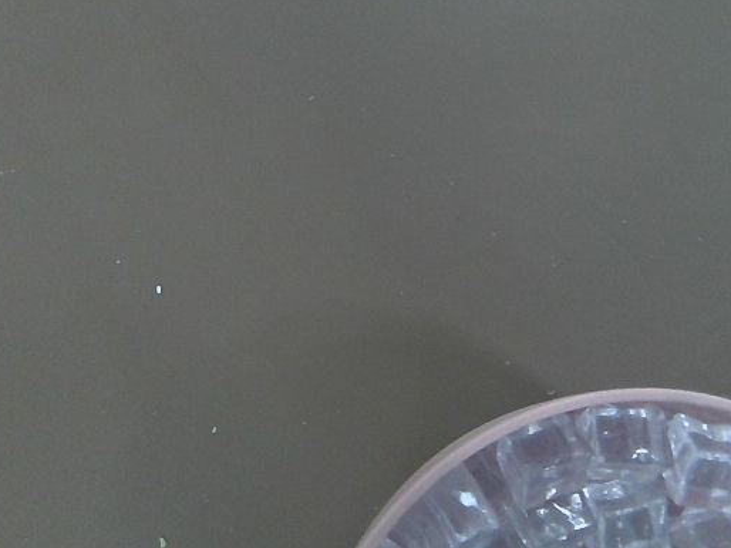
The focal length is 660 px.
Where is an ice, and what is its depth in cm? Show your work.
Pixel: (718, 471)
Opposite edges: (707, 507), (722, 424)
Span in pixels = √((722 − 707)² + (507 − 424)²) = 84 px
Real span ≈ 2.7 cm
Distance from the camera = focal length × real span / span in pixels = 660 × 2.7 / 84 = 21.2 cm
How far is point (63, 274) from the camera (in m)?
0.268
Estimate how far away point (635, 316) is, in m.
0.294
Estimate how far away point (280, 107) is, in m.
0.286
